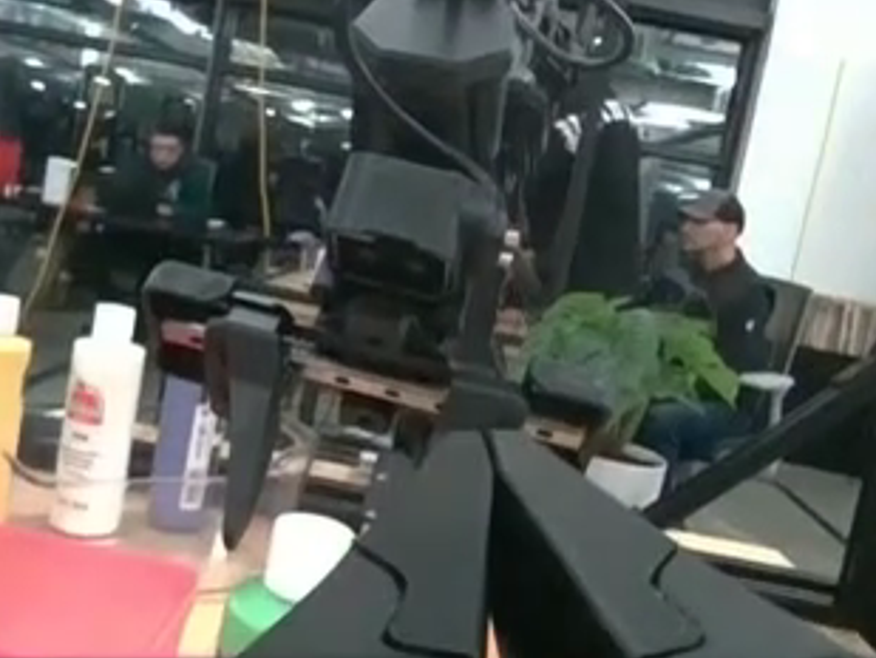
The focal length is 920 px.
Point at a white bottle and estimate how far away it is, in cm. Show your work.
Position in the image: (106, 355)
Opposite edges: (66, 415), (133, 425)
Size in the image = sqrt((133 - 66)**2 + (425 - 415)**2) = 68 px
Actual size ~ 4.7 cm
Depth = focal length * actual size / size in the image = 920 * 4.7 / 68 = 63.6 cm
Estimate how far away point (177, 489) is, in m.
0.687
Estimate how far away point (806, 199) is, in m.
4.010
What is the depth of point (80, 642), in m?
0.496
